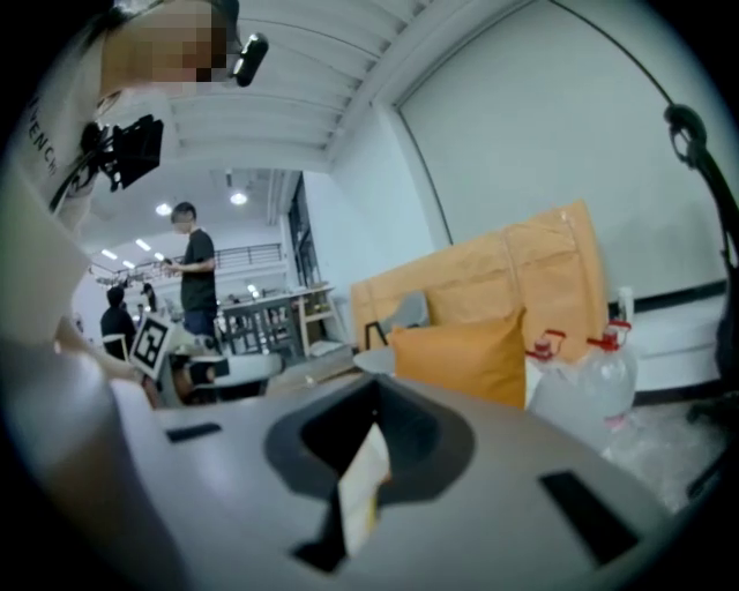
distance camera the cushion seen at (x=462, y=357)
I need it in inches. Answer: The depth is 12.1 inches.
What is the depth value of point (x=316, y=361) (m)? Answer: I'd estimate 1.715 metres.
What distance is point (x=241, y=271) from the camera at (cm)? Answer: Roughly 537.3 centimetres.
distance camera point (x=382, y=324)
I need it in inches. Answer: About 50.9 inches.
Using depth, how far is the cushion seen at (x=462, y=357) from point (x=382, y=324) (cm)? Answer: roughly 100.0 centimetres
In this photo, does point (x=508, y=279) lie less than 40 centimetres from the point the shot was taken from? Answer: nope
